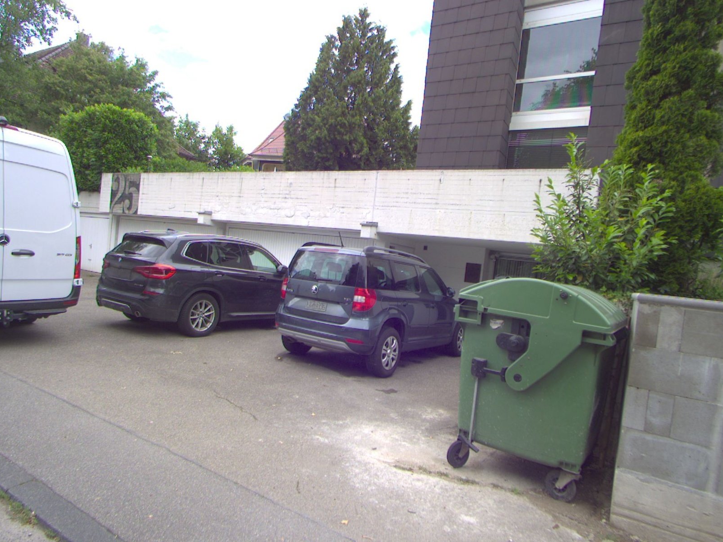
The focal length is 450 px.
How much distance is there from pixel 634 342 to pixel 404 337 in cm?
340

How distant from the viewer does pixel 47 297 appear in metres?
5.71

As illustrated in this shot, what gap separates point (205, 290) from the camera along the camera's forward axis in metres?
7.16

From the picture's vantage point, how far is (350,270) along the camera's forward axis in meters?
7.65

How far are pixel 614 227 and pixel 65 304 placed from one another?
261 inches

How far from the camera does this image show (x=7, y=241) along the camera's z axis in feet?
16.9

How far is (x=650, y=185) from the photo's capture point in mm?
4242

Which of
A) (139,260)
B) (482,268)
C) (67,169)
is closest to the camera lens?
(67,169)

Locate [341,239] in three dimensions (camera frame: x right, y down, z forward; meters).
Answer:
(-0.50, -0.77, 11.14)

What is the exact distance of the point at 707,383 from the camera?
260 cm

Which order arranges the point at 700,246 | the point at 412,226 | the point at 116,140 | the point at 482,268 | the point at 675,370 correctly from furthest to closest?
the point at 116,140
the point at 482,268
the point at 412,226
the point at 700,246
the point at 675,370

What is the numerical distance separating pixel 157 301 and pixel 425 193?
219 inches

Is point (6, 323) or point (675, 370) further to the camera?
point (6, 323)

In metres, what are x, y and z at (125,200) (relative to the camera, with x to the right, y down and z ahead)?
(-7.79, -2.24, 14.69)

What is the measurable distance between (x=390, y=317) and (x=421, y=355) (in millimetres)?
2313

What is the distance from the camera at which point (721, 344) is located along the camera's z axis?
258 cm

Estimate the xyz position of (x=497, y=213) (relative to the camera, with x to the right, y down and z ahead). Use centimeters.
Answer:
(261, -106, 864)

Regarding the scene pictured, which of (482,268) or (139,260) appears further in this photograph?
(482,268)

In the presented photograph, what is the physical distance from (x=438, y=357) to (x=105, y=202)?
13246mm

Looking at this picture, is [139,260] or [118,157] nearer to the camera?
[139,260]

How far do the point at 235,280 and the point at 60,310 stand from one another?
2631 mm

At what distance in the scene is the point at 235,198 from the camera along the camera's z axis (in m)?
12.2

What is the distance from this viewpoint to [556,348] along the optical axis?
9.50 feet
